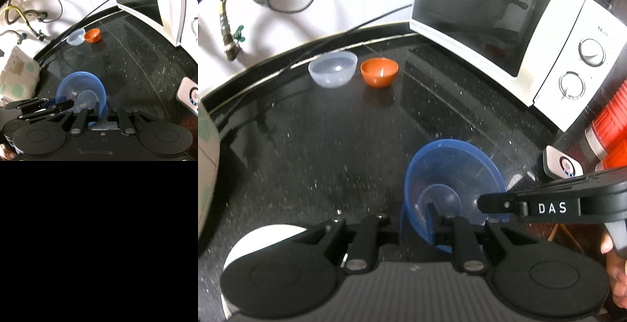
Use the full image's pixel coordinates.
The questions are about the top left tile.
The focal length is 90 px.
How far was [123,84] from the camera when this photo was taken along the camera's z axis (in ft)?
0.739

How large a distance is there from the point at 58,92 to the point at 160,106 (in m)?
0.210

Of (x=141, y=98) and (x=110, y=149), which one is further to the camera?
(x=141, y=98)

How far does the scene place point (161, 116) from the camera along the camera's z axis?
0.162 metres

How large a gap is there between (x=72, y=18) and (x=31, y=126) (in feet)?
1.688

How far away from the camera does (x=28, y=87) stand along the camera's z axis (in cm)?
29.6

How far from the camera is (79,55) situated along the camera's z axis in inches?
13.06

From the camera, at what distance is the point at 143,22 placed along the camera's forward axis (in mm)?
299

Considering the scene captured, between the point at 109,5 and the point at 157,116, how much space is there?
54.2 cm

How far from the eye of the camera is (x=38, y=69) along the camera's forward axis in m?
0.366

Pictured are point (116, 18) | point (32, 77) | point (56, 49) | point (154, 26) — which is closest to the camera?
point (154, 26)

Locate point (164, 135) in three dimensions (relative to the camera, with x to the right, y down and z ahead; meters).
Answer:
(0.041, 0.035, 0.044)

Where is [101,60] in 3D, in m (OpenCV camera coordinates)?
(-0.003, -0.066, 0.282)

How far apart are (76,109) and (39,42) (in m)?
0.495

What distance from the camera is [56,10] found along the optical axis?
31.7 centimetres

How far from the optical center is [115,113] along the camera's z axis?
9.5cm

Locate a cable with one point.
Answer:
(27, 22)

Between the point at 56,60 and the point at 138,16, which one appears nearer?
the point at 138,16
